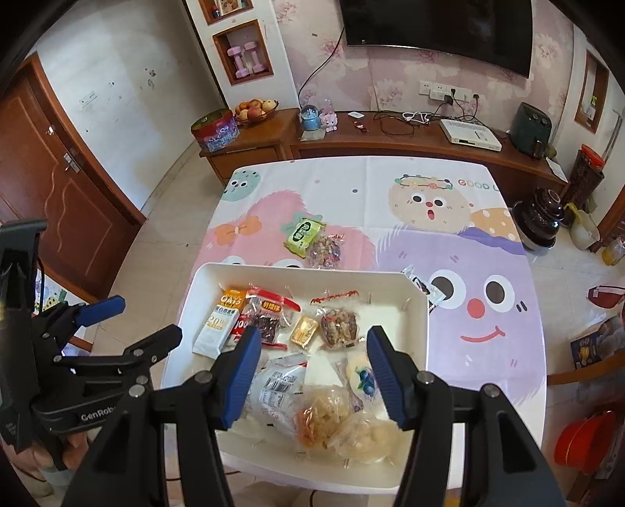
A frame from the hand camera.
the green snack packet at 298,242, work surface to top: 0.018 meters
